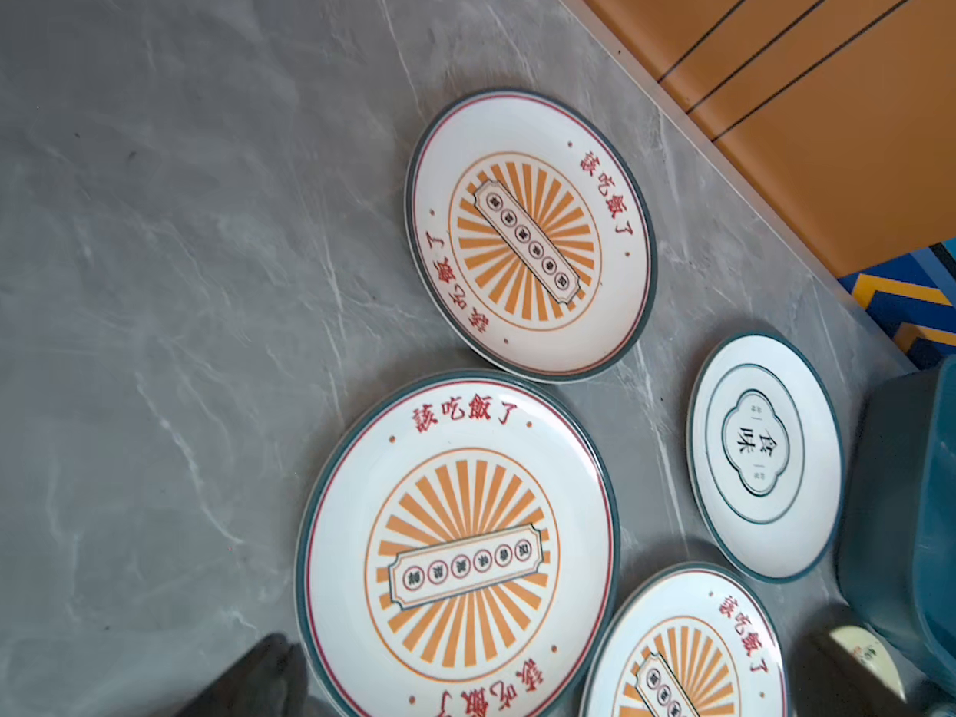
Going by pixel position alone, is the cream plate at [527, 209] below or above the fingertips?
The cream plate at [527, 209] appears above the fingertips in the photo.
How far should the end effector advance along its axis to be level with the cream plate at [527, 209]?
The cream plate at [527, 209]: 28.5cm.
